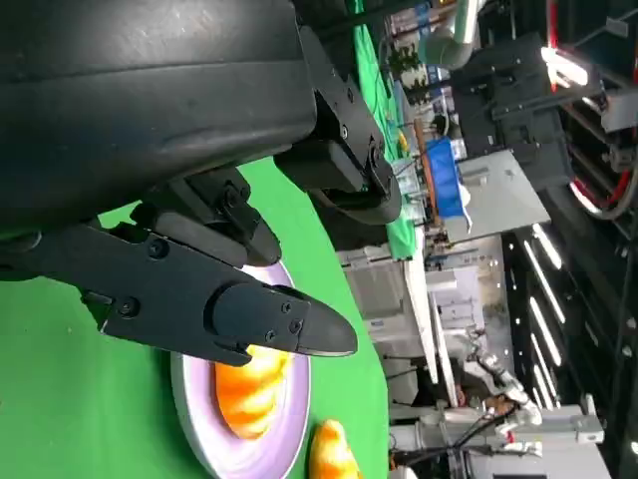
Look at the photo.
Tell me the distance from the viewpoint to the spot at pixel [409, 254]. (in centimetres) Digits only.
115.4
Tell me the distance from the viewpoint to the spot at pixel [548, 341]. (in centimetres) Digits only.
537.0
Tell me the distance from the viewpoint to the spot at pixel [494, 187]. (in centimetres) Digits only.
154.7
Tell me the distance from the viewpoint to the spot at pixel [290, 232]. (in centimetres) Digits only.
49.5
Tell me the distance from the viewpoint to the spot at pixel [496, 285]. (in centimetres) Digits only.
588.0
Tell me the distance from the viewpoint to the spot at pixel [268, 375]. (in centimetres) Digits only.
27.9
